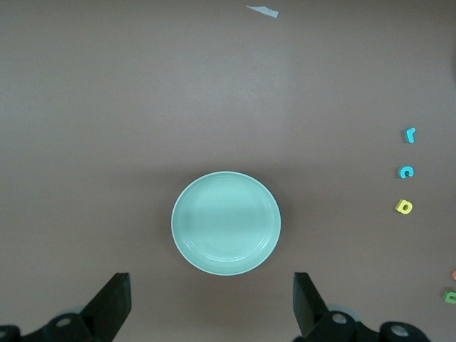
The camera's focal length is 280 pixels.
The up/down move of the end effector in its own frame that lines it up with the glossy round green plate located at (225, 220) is 6 cm down.
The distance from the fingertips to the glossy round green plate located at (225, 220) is 35 cm.
